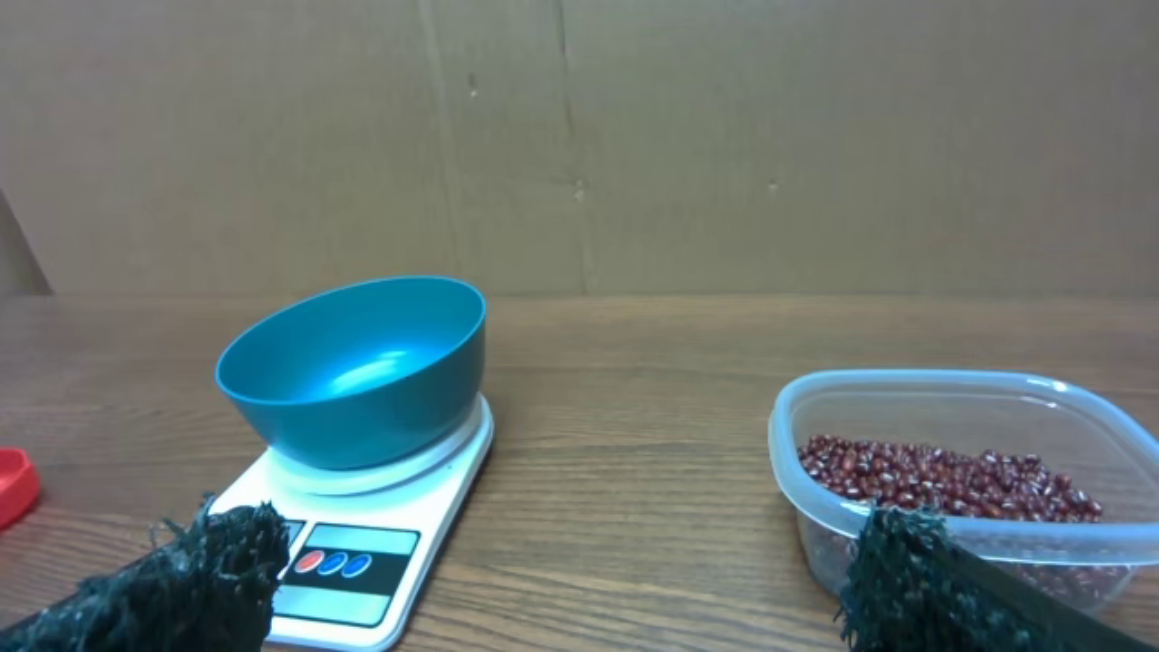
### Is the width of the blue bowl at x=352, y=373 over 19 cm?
No

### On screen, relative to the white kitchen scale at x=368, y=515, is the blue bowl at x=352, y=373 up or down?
Up

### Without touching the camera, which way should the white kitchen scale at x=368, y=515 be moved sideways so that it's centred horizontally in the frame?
Right

